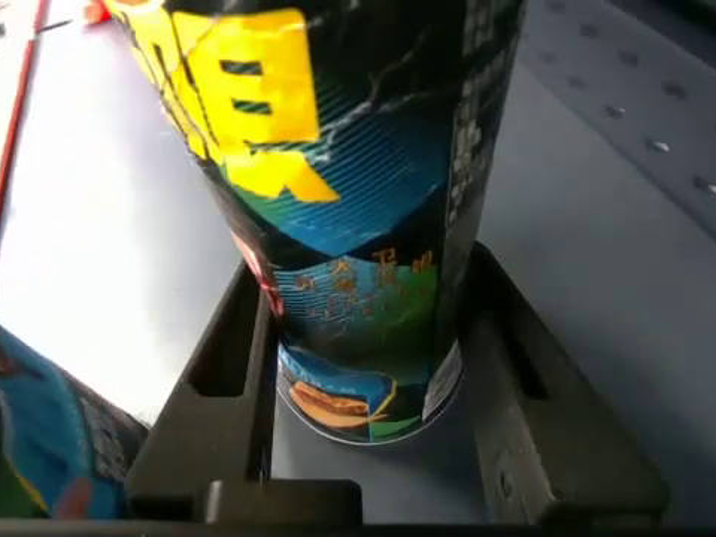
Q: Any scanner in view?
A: nope
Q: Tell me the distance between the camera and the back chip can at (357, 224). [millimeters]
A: 69
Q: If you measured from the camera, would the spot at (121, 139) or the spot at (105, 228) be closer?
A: spot at (105, 228)
